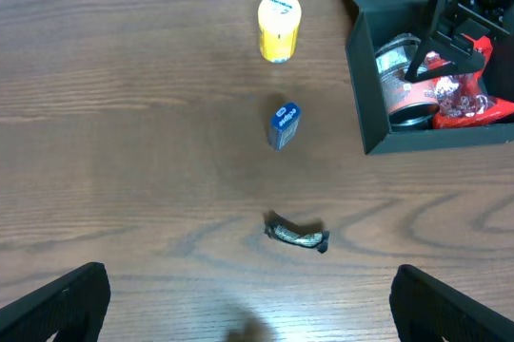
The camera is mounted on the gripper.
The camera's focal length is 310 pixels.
Query: If the gripper swept sideways toward the dark snack at pixel 308,236, which of its sides, right or left, would the gripper reach first, as seen from the camera?
Result: Left.
Query: If the arm jogs its gripper a bit to the right in the camera image, does that move it away from or toward the dark snack at pixel 308,236?
Result: Toward.
